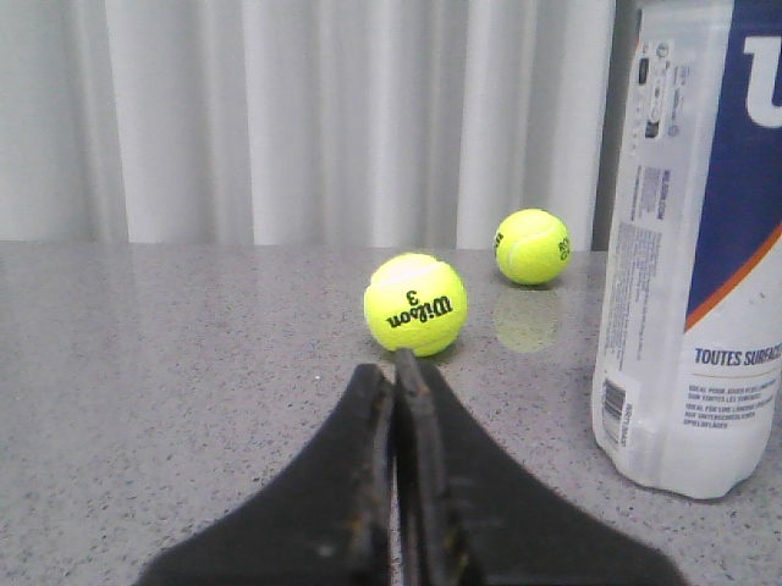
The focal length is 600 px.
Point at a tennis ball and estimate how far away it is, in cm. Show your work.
Location: (413, 296)
Endpoints: (364, 293), (466, 314)
Size in pixels = sqrt((466 - 364)^2 + (314 - 293)^2) = 104 px
True size ≈ 6.7 cm
Distance = focal length * true size / size in pixels = 600 * 6.7 / 104 = 38.7 cm
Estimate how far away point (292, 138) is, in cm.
65.6
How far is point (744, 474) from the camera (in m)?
0.262
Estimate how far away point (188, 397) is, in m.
0.348
